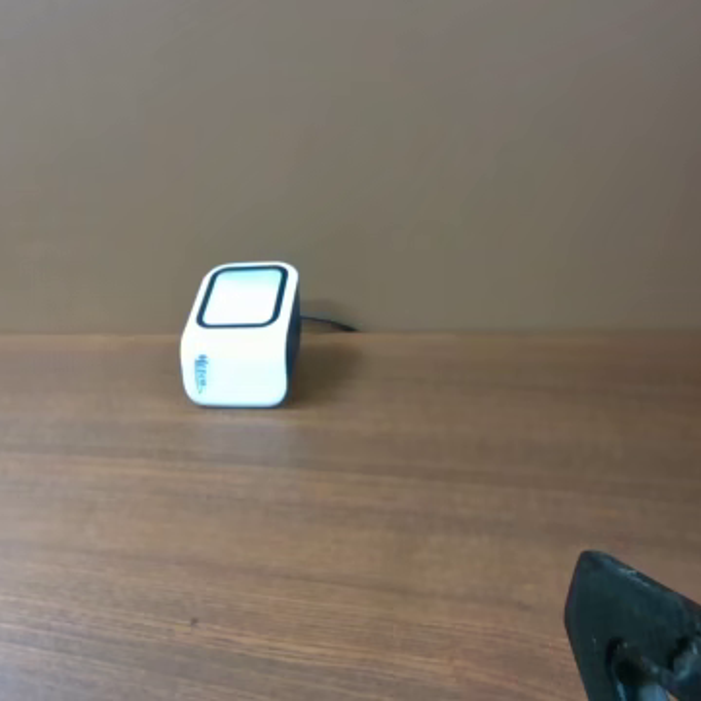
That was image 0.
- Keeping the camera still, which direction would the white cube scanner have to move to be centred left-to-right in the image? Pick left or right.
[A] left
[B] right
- B
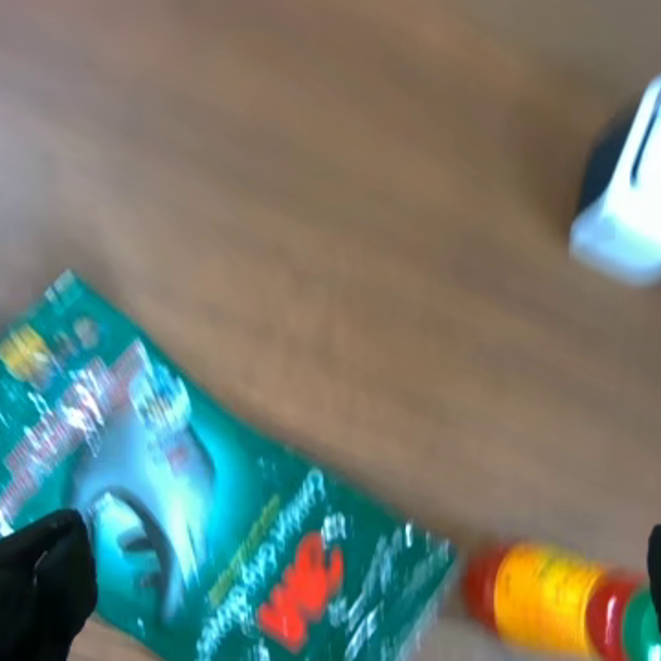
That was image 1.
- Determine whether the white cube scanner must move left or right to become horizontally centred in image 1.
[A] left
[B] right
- A
